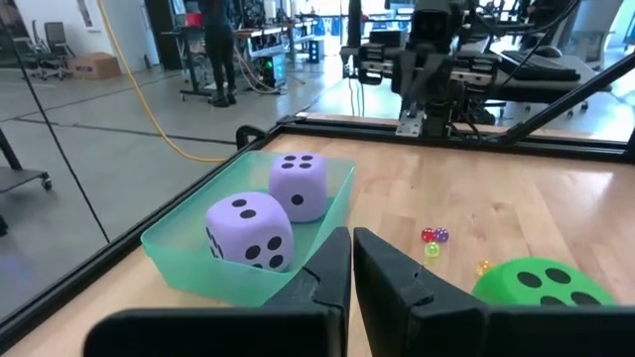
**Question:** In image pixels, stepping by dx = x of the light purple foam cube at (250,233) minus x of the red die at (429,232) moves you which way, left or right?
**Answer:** left

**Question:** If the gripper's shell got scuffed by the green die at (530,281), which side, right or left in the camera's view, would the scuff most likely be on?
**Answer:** right

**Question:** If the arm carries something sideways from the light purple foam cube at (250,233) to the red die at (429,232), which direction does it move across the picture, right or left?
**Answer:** right

